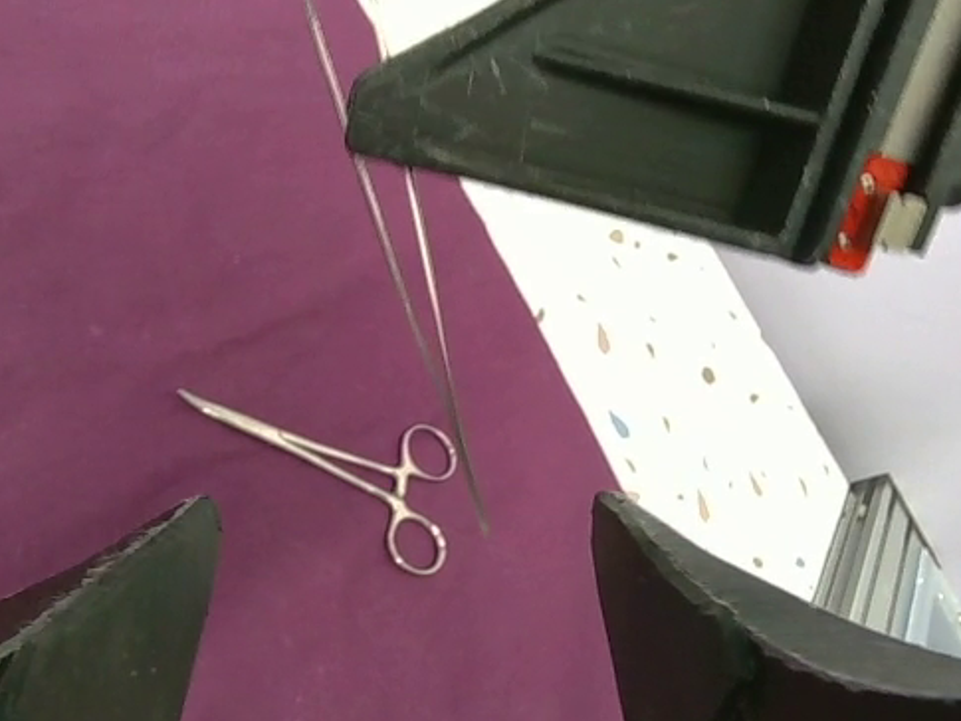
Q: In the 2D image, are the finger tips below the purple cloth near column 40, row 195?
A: yes
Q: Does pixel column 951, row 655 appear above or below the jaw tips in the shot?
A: below
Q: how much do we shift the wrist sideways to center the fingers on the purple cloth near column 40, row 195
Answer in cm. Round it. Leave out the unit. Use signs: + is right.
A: -13
